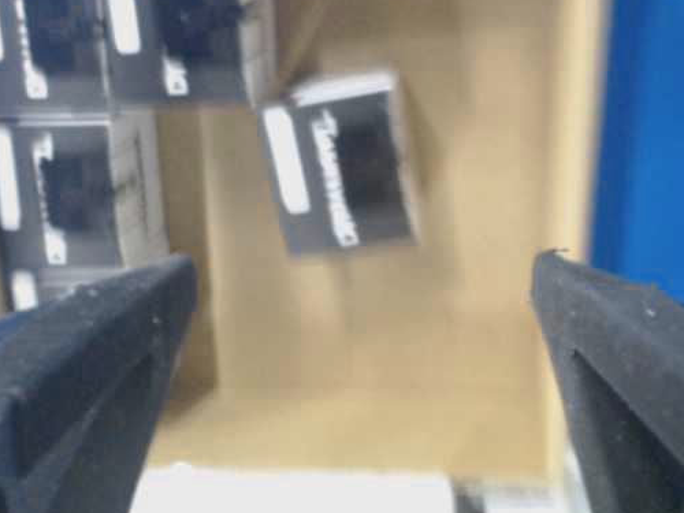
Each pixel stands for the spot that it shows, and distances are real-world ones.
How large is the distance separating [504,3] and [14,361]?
0.281 m

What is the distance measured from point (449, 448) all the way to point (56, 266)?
0.169 metres

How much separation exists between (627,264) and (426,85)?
11.2 centimetres

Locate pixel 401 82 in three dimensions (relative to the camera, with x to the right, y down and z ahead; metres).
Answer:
(0.024, -0.069, 0.353)

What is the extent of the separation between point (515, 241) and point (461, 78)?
7.1 centimetres

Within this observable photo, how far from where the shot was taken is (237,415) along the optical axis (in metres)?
0.392

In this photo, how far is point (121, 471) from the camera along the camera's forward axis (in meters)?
0.123

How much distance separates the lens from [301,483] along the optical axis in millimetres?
420

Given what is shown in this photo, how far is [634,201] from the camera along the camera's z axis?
1.180ft

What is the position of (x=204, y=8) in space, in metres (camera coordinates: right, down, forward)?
(-0.046, -0.083, 0.298)

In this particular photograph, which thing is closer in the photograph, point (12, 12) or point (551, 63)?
point (12, 12)

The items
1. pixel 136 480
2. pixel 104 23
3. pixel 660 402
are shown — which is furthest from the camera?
pixel 104 23

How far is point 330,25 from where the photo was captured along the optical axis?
1.143 ft

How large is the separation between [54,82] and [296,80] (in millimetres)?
95

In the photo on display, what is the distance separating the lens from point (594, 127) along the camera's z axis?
0.352m

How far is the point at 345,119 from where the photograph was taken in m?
0.305

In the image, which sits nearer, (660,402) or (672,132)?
(660,402)

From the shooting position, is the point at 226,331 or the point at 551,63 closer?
the point at 551,63

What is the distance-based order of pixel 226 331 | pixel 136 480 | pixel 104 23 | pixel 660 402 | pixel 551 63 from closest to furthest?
pixel 660 402, pixel 136 480, pixel 104 23, pixel 551 63, pixel 226 331

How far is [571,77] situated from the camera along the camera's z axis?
296 mm

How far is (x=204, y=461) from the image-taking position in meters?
0.361

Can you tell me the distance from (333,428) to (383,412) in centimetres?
2.5

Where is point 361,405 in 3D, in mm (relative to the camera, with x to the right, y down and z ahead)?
(9, 66, 393)
